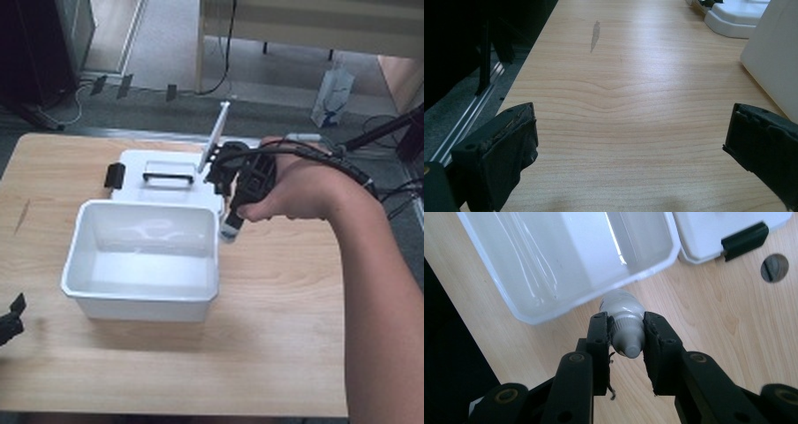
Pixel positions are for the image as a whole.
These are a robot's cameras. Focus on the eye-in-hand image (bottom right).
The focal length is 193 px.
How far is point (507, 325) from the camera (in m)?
0.31
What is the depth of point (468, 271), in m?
0.29
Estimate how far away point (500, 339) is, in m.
0.32
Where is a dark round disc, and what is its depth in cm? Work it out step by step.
Location: (774, 268)
Edges: (763, 279), (785, 257)
Size in pixels = √((785 - 763)² + (279 - 257)²) = 31 px
Physical size ≈ 4.9 cm
Distance = focal length · physical size / size in pixels = 193 · 4.9 / 31 = 30.5 cm
